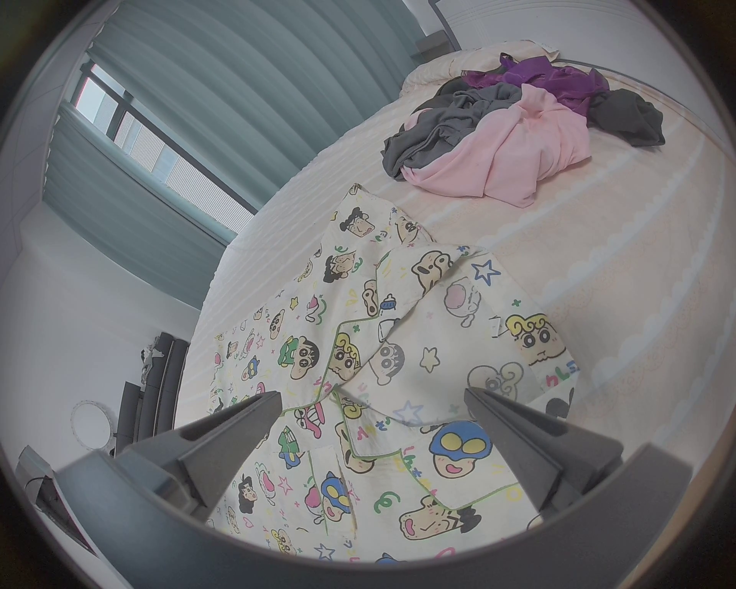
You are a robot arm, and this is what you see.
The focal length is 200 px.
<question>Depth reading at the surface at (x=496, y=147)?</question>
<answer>It's 16.9 cm away.</answer>
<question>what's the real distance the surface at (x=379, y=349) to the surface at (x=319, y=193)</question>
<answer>Around 53.6 cm.</answer>
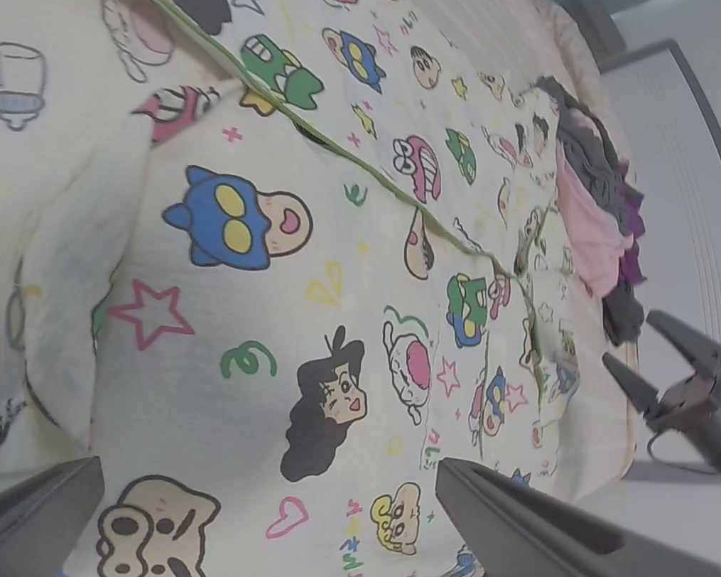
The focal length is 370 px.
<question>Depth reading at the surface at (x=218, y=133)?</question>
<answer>It's 13.4 cm away.</answer>
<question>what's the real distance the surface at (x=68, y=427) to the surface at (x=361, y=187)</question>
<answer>Around 16.5 cm.</answer>
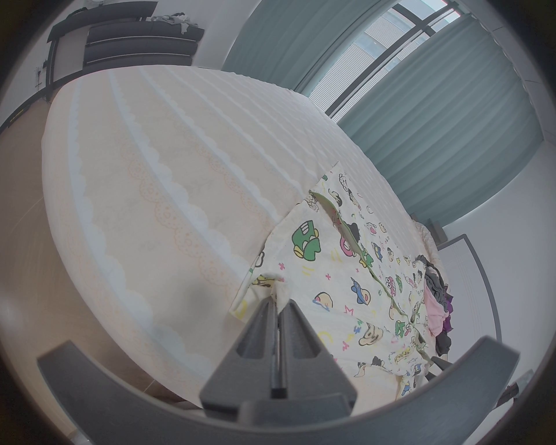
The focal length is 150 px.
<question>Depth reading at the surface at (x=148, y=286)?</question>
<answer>It's 7.8 cm away.</answer>
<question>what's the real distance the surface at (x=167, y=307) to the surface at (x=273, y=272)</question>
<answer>Around 9.0 cm.</answer>
